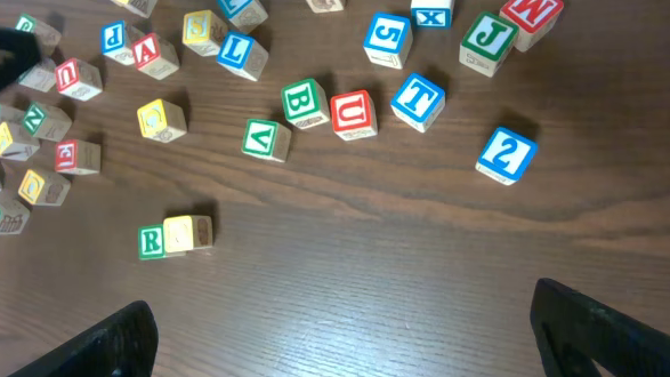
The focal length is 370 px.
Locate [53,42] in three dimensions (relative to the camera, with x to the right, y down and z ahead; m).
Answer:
(-0.337, -0.174, 0.432)

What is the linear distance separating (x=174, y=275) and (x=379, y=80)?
267 millimetres

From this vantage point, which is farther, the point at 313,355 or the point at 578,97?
the point at 313,355

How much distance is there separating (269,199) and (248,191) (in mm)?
24

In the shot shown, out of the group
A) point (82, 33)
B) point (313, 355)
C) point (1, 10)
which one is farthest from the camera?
point (1, 10)

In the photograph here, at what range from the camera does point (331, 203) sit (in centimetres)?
31.9

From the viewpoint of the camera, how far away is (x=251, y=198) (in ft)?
1.12

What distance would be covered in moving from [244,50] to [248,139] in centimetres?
8.1

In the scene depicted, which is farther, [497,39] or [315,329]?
[315,329]

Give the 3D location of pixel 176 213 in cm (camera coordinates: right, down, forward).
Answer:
(-15.7, 2.4, 36.4)

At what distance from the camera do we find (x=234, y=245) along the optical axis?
34.2cm

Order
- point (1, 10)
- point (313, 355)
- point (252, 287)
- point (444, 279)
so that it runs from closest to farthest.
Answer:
1. point (444, 279)
2. point (313, 355)
3. point (252, 287)
4. point (1, 10)

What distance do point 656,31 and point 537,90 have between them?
0.09 meters

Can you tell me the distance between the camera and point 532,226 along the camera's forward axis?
0.893ft

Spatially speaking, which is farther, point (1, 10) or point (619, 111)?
point (1, 10)

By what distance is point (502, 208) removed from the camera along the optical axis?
279 millimetres

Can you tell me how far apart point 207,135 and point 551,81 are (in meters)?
0.30

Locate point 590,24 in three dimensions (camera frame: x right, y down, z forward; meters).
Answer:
(0.190, -0.122, 0.274)

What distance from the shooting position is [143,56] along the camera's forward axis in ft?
1.17

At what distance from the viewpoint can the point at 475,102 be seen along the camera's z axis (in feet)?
0.96

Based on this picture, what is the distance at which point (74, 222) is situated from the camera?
1.321ft

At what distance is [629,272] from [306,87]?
0.27m

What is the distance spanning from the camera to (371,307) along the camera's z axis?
30.0cm
